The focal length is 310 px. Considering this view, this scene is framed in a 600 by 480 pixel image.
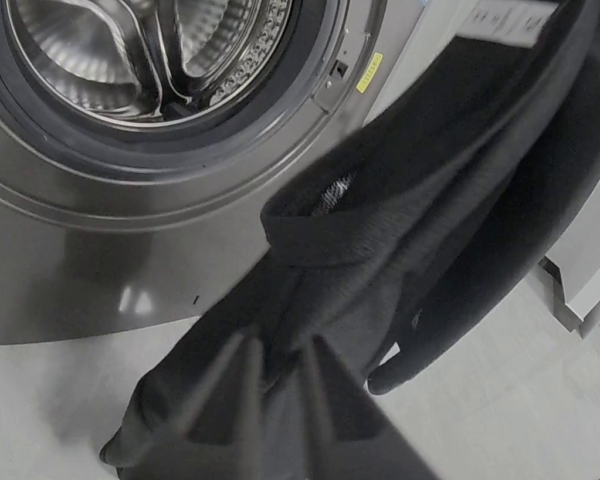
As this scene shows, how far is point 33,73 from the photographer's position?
0.18 meters

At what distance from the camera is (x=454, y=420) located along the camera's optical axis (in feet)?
2.11

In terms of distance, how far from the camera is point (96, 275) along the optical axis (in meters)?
0.32

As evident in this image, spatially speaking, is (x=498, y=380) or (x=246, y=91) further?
(x=498, y=380)

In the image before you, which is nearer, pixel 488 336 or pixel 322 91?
pixel 322 91

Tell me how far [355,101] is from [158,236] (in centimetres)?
30.8

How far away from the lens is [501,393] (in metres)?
0.78

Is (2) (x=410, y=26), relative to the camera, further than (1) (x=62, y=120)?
Yes

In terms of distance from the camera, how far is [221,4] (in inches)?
17.54

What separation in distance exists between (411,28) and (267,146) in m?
0.27

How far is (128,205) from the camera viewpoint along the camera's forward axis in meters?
0.28

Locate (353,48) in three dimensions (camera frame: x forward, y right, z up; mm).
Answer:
(318, 69, 227)

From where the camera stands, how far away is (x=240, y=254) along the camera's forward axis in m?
0.47

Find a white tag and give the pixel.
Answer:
(509, 21)

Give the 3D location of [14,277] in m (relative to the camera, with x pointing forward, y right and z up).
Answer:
(0.251, -0.299, -0.058)

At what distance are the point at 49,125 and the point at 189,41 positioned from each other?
38.5 cm

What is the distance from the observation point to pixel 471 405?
0.70 meters

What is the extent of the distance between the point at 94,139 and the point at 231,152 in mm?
145
